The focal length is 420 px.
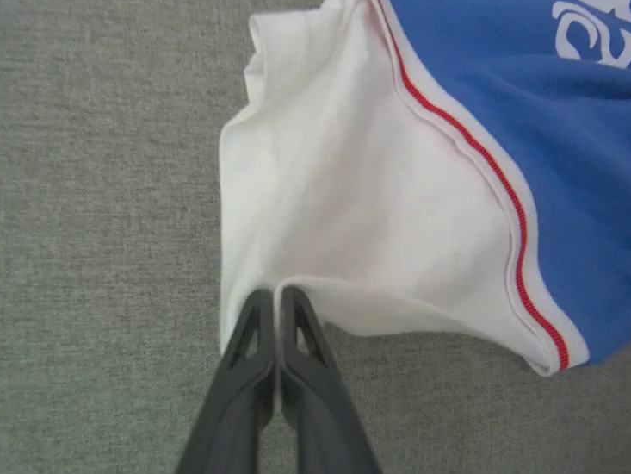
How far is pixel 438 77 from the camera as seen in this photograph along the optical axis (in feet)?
0.545

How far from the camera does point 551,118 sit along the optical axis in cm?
16.0

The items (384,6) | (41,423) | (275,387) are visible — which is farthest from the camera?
(384,6)

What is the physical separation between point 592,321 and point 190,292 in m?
0.144

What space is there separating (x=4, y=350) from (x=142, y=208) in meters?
0.055

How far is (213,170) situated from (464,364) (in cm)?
11.1

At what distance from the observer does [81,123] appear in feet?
0.431

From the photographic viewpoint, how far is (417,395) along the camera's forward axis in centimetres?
14.9

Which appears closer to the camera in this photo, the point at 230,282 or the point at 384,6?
the point at 230,282

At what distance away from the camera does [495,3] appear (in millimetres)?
184

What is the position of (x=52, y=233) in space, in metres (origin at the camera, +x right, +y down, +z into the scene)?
(-0.078, -0.001, 0.122)

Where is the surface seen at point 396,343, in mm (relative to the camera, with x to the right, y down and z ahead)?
(27, 37, 148)

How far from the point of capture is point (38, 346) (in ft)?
0.379

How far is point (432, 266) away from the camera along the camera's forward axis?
140 millimetres

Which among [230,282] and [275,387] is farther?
[230,282]

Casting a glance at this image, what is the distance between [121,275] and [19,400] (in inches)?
1.69

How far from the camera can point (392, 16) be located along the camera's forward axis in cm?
16.6

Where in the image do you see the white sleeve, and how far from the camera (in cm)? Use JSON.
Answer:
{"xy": [347, 199], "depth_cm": 13.5}
